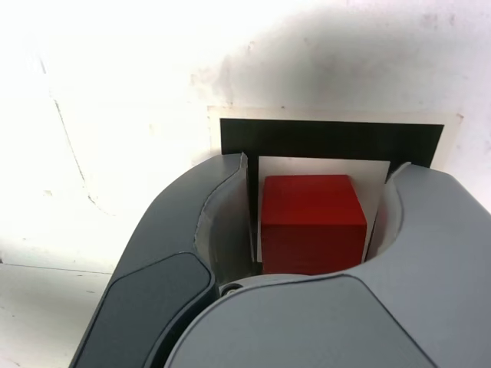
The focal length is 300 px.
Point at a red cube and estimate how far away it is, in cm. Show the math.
Pixel: (312, 218)
Edges: (261, 224), (366, 224)
Span in pixels = 366 − 261 = 105 px
Real span ≈ 3.9 cm
Distance = focal length × real span ÷ span in pixels = 300 × 3.9 ÷ 105 = 11.1 cm
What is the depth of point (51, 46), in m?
0.129
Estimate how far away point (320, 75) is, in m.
0.123
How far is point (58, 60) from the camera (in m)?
0.132
